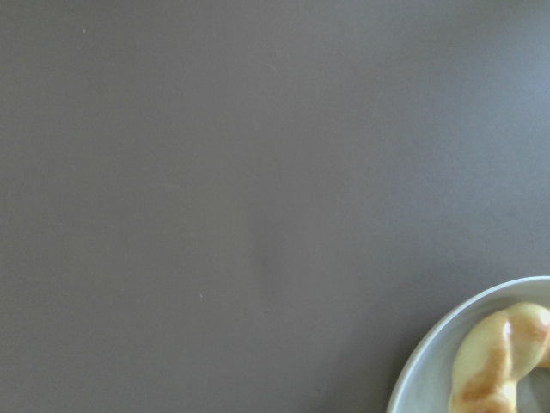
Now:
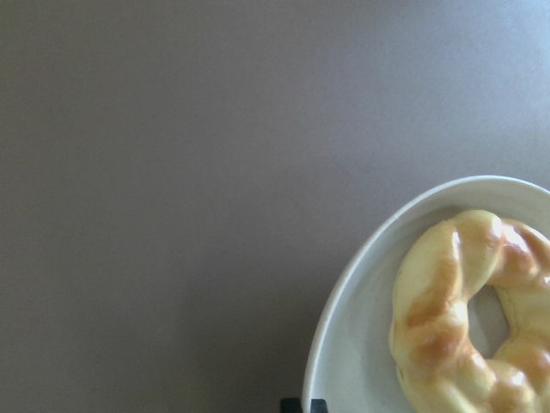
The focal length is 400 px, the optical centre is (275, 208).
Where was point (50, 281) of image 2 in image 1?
[247, 347]
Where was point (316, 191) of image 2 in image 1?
[437, 275]
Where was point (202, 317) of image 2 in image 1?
[350, 375]
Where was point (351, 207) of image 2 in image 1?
[466, 288]
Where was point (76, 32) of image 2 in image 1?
[260, 166]
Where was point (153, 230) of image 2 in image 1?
[314, 309]
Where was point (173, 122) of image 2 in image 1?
[326, 227]
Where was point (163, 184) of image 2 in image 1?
[320, 274]
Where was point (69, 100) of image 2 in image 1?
[257, 216]
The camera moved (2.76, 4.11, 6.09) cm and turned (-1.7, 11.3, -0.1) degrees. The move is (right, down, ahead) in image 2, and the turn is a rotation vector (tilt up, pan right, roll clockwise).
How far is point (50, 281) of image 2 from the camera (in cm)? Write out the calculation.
Same point in image 1: (247, 347)
Lens distortion: small
Without the rotation = (247, 347) rotated by (1.7, -11.3, 0.1) degrees = (166, 338)
Parallax in x = 166 - 50 = 116 px
Pixels from centre = 166 - 275 = -109 px
Depth = (focal length * move right - pixels from centre * move ahead) / parallax = (400 * 2.76 - (-109) * 6.09) / 116 = (1104 - (-663.81)) / 116 = 1767.81 / 116 = 15.2 cm
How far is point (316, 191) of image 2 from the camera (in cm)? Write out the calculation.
Same point in image 1: (437, 275)
Lens distortion: small
Without the rotation = (437, 275) rotated by (1.7, -11.3, 0.1) degrees = (350, 260)
Parallax in y = 260 - 191 = 69 px
Pixels from centre = 260 - 208 = 52 px
Depth = (focal length * move down - pixels from centre * move ahead) / parallax = (400 * 4.11 - 52 * 6.09) / 69 = (1644 - 316.68) / 69 = 1327.32 / 69 = 19.2 cm
